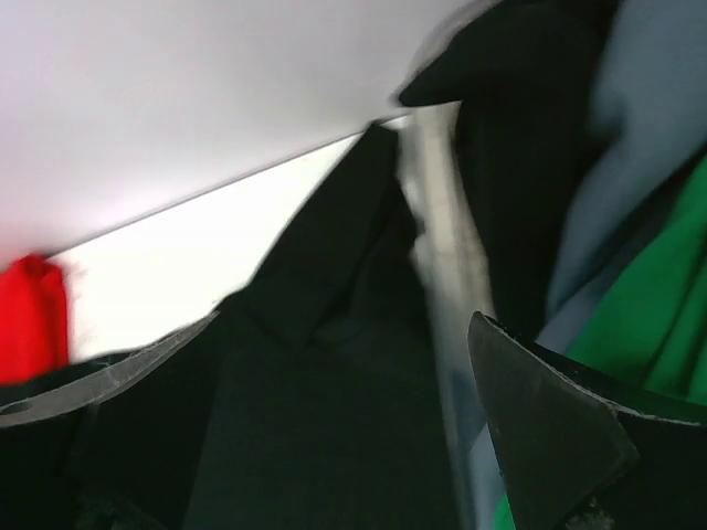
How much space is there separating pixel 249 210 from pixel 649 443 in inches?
13.40

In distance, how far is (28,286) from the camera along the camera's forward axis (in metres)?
0.465

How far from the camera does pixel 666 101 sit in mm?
125

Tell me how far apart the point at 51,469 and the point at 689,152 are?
6.56 inches

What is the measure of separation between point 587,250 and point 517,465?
0.252ft

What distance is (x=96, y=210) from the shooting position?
38.8 centimetres

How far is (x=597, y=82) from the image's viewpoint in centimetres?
14.7

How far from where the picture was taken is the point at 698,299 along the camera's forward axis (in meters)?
0.118

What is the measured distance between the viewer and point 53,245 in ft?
1.519

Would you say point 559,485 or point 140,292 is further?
point 140,292

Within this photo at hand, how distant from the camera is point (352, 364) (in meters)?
0.312

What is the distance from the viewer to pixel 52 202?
0.354 m

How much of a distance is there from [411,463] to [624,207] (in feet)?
0.718

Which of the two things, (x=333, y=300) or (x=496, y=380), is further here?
(x=333, y=300)

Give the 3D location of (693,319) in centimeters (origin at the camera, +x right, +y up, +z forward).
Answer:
(9.5, -1.5, 11.8)

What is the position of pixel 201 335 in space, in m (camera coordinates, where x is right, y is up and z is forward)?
(-0.044, -0.020, 0.126)

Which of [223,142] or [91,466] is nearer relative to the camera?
[91,466]

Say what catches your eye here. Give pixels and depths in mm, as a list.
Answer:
- black cloth (322, 443): 319 mm
